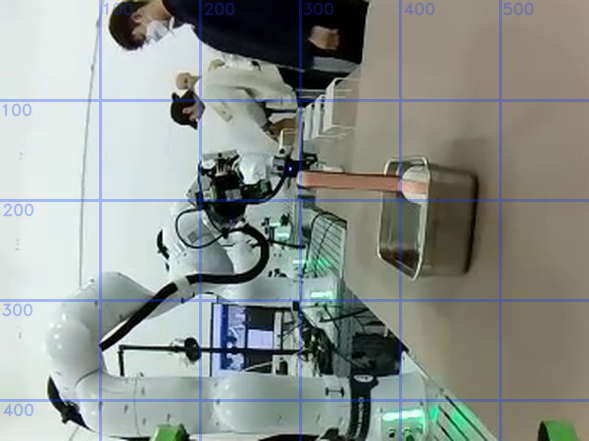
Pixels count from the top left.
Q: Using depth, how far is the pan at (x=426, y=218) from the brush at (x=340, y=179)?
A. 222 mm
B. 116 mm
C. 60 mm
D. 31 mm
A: B
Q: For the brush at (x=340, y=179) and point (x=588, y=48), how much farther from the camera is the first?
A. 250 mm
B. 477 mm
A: A
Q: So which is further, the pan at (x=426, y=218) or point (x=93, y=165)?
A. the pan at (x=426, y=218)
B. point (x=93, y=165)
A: B
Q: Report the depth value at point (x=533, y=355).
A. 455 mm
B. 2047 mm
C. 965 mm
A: A
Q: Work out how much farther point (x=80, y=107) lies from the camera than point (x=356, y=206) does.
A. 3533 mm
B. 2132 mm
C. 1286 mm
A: A
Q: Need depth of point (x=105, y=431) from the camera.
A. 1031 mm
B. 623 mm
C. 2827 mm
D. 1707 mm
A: A
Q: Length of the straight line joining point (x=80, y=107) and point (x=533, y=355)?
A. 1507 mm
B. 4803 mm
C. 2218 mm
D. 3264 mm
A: B
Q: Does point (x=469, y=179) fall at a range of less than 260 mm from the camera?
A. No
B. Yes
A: A
